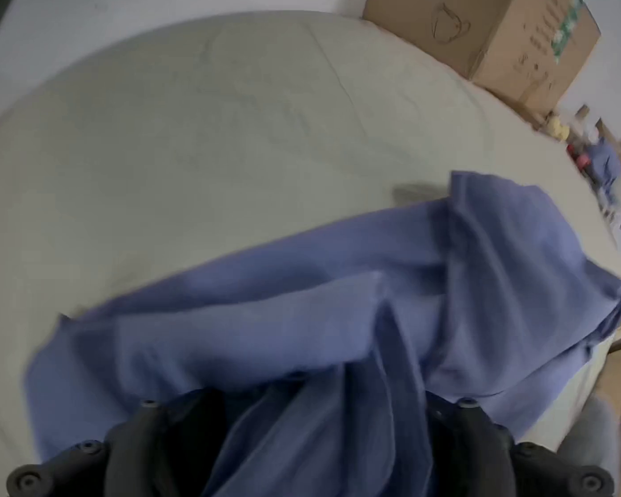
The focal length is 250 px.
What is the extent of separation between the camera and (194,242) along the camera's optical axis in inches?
5.22

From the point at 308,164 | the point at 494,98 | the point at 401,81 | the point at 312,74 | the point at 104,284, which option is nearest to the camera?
the point at 104,284

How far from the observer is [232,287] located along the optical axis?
128 mm

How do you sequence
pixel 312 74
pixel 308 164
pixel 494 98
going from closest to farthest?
pixel 308 164
pixel 312 74
pixel 494 98

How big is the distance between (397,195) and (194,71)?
270mm

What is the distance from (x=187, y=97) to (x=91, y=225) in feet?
0.505

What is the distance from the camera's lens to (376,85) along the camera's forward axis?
0.265 m

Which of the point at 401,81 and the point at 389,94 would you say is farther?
the point at 401,81

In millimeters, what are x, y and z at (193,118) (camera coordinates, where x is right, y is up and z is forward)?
(-99, 115, 186)

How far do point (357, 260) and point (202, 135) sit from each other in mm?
152

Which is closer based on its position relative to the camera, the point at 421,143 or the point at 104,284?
the point at 104,284

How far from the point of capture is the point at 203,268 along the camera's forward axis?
0.418ft

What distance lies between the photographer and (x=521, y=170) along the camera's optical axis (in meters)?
0.256

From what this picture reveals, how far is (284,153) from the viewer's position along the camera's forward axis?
176 millimetres

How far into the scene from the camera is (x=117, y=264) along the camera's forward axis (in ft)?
0.392

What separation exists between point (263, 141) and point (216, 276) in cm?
11.0

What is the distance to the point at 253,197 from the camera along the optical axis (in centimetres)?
15.2

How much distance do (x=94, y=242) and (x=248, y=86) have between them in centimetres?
20.0

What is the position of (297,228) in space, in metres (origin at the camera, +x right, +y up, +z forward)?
(-0.008, 0.012, 0.146)

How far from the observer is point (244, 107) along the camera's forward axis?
200mm

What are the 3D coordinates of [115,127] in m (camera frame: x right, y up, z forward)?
(-0.181, 0.121, 0.175)

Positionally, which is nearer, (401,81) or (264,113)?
(264,113)

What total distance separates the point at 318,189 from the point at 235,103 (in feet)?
0.414
